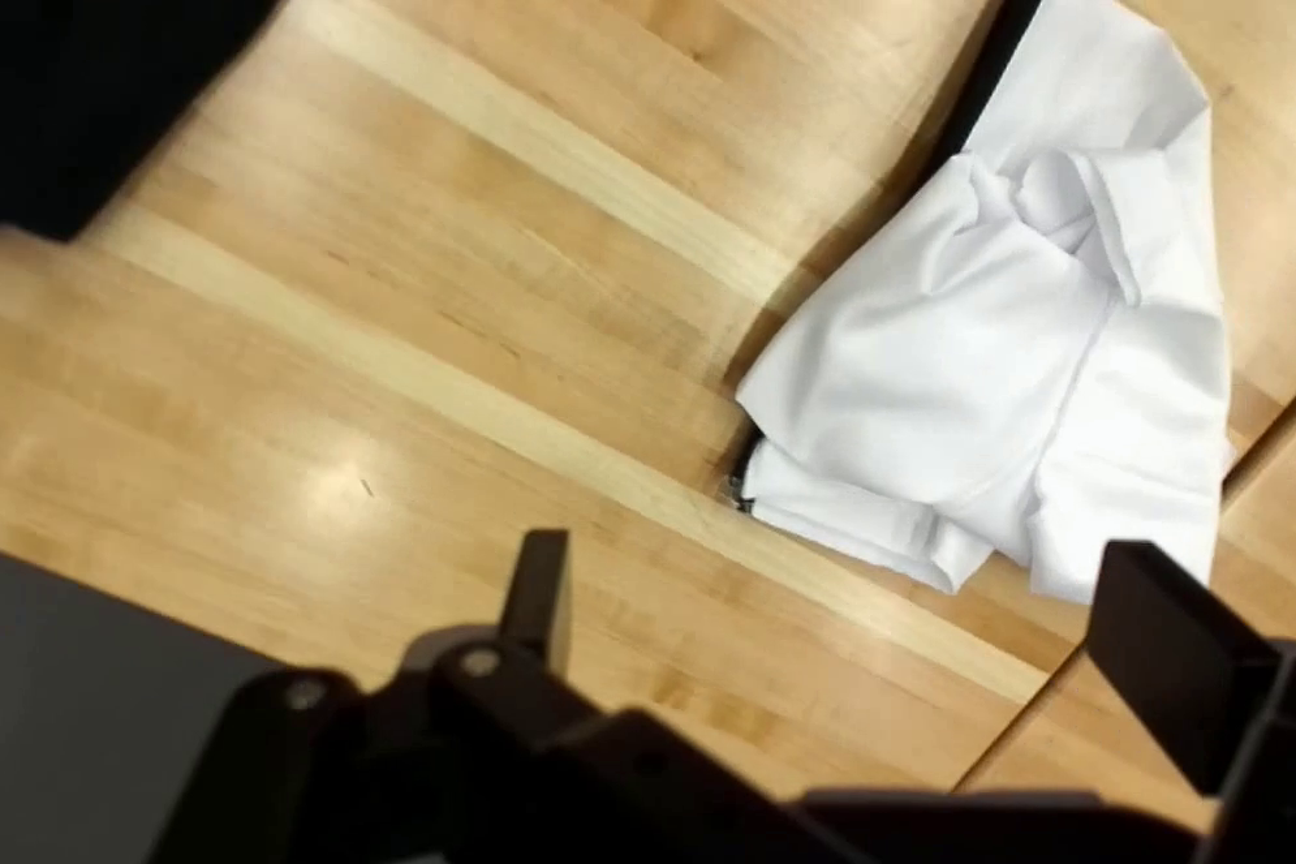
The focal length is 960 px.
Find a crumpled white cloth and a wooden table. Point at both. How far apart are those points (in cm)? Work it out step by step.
Crumpled white cloth: pixel (974, 366), depth: about 47.0 cm
Wooden table: pixel (453, 325), depth: about 47.0 cm
Difference across the image: about 25.7 cm
Depth difference = 47.0 - 47.0 = 0.0 cm
Total distance = sqrt(difference across the image^2 + depth difference^2) = sqrt(25.7^2 + 0.0^2) = 25.7 cm
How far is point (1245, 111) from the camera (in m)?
0.477
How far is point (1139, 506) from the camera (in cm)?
52.2
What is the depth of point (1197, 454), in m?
0.513
